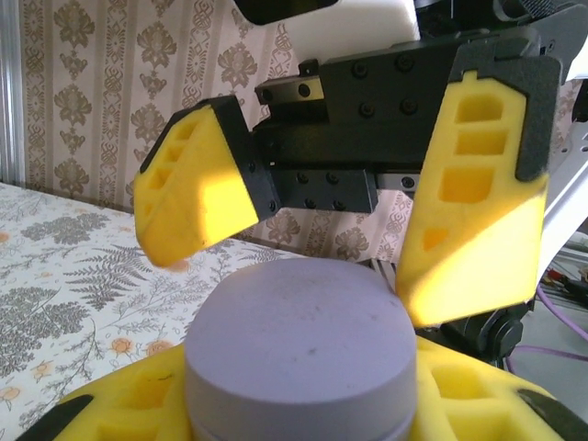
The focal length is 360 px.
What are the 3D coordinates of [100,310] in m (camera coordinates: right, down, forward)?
(-0.224, 0.102, 0.405)

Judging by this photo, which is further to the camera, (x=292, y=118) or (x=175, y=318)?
(x=175, y=318)

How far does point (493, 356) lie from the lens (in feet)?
1.186

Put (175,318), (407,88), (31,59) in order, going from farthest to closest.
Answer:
(31,59) > (175,318) > (407,88)

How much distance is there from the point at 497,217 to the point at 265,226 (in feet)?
2.120

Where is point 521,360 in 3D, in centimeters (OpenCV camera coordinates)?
(32.8, 20.4, 51.8)

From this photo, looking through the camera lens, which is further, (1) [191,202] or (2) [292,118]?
(2) [292,118]

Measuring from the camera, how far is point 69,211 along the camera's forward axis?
23.66 inches

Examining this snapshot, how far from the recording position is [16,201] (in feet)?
1.937

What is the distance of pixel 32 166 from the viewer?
2.263 ft

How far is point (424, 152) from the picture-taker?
0.449ft

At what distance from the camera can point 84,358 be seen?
34.0cm

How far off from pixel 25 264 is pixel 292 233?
427mm

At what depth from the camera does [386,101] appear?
0.131m

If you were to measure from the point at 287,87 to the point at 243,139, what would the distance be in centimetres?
3.0

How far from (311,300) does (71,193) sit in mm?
786

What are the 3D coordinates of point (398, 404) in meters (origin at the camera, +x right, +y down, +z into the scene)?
(0.014, 0.026, 0.050)

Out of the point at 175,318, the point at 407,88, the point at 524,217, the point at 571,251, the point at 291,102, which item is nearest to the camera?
the point at 524,217

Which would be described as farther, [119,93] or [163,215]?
[119,93]

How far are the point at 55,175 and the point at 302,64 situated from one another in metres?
0.721

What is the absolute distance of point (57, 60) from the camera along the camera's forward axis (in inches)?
24.40

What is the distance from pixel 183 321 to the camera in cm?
42.3

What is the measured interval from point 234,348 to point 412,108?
108 millimetres
